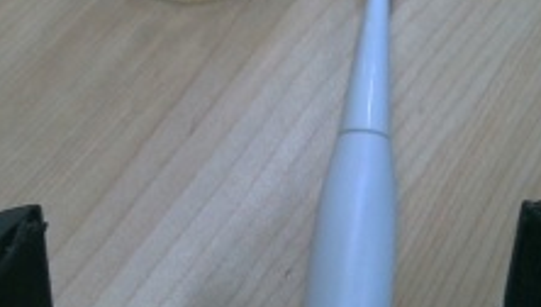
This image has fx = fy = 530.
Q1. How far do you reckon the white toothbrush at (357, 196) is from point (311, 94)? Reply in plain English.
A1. Going straight from the white toothbrush at (357, 196) to point (311, 94) covers 4.4 centimetres.

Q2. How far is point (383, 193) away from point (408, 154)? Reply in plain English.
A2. A straight line from point (383, 193) to point (408, 154) would be 2.4 centimetres long.

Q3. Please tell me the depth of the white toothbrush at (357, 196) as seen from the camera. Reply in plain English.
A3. The distance between the camera and the white toothbrush at (357, 196) comes out to 16.0 centimetres.

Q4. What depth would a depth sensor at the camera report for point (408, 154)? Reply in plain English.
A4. The depth of point (408, 154) is 18.0 centimetres.

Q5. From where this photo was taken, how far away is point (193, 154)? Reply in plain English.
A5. In camera coordinates, point (193, 154) has a depth of 18.1 centimetres.

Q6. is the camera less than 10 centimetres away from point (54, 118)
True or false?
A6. False.

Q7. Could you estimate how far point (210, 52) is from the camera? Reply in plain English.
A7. The depth of point (210, 52) is 19.3 centimetres.

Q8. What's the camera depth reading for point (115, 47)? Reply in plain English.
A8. The camera sees point (115, 47) at a depth of 19.5 centimetres.

